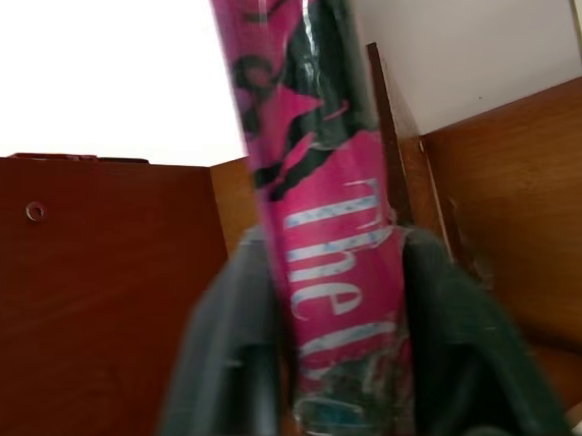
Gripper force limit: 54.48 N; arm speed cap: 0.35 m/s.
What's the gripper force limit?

54.48 N

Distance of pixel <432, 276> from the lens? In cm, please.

Approx. 6.9 cm

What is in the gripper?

a pink book-like item with pale lettering

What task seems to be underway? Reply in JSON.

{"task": "moving a book to or from a wooden shelf"}

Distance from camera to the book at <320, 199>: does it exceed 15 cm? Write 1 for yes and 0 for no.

0

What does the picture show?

A gripper's blurry dark fingers surround a pink item with dark patterns and pale lettering, in front of brown wooden furniture and a pale wall.

